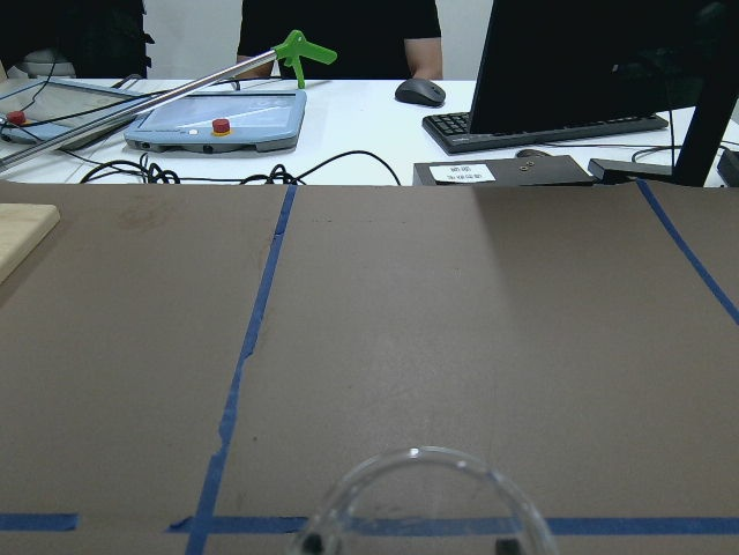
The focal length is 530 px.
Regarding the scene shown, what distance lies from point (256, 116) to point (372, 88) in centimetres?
31.5

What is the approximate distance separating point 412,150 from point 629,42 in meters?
0.388

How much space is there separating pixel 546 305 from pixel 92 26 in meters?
1.378

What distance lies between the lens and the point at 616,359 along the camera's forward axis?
1.336 ft

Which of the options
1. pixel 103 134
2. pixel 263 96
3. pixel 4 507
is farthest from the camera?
pixel 263 96

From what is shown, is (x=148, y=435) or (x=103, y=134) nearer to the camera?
(x=148, y=435)

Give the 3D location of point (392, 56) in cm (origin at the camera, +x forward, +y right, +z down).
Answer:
(133.8, 5.3, -55.0)

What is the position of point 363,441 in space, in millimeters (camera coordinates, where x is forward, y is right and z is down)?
(348, -5, 108)

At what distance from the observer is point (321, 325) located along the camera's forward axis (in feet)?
1.424

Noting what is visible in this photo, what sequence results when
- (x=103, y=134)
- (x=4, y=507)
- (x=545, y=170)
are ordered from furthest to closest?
(x=103, y=134)
(x=545, y=170)
(x=4, y=507)

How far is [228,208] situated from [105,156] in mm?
462

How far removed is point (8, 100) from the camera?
1028 mm

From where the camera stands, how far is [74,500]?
314 millimetres

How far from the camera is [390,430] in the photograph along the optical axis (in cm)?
35.5

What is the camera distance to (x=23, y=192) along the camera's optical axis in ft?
1.936

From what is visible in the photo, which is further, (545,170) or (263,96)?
(263,96)

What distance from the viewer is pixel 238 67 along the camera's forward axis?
103.8 cm

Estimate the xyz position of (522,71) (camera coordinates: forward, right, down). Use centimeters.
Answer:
(60.5, 17.2, -23.2)

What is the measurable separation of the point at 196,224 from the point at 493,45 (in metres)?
0.370

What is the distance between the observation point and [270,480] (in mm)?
325

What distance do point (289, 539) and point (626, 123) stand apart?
0.963 metres

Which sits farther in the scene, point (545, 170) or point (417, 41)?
point (417, 41)

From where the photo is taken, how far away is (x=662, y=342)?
0.421 meters
